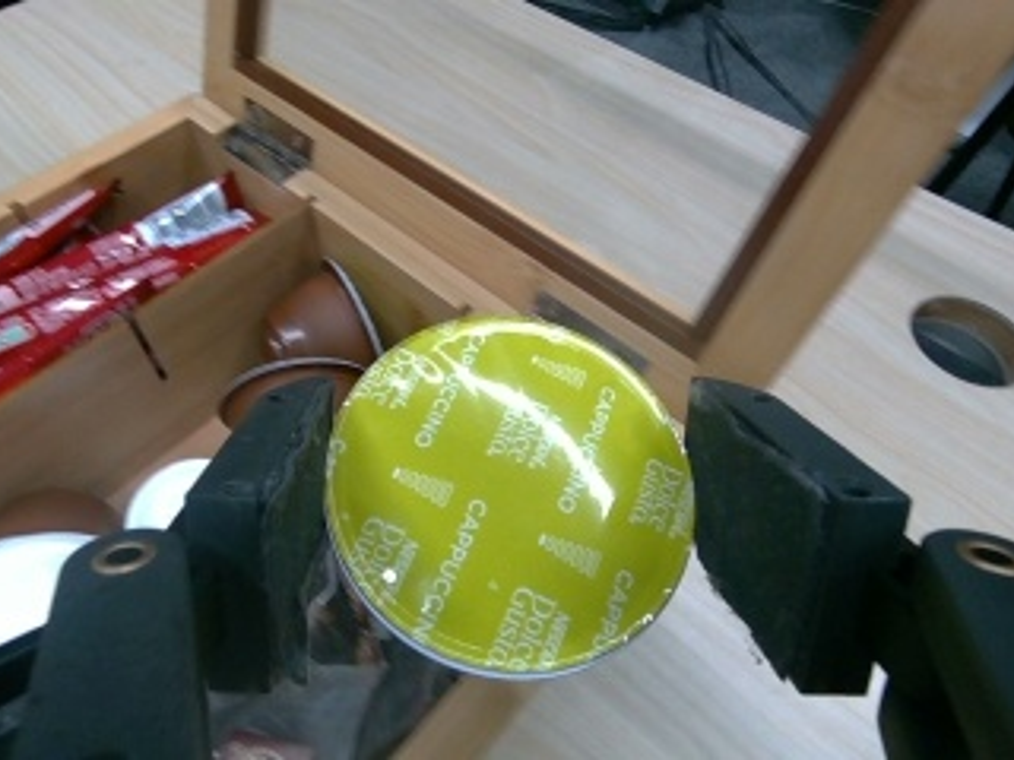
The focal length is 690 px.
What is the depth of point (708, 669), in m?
0.22
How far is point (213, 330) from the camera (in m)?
0.23
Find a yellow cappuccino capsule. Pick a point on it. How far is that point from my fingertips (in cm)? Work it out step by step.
Where the fingertips would meet: at (503, 419), depth ~ 11.2 cm
Yellow cappuccino capsule: at (508, 508), depth ~ 8.0 cm
Ahead = object depth - fingertip depth = 8.0 - 11.2 = -3.2 cm
Right of the fingertips ~ -0.2 cm
Down from the fingertips ~ 0.9 cm
Total distance = sqrt(ahead**2 + right**2 + down**2) = sqrt((-3.2)**2 + (-0.2)**2 + 0.9**2) = 3.3 cm
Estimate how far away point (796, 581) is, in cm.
7.1
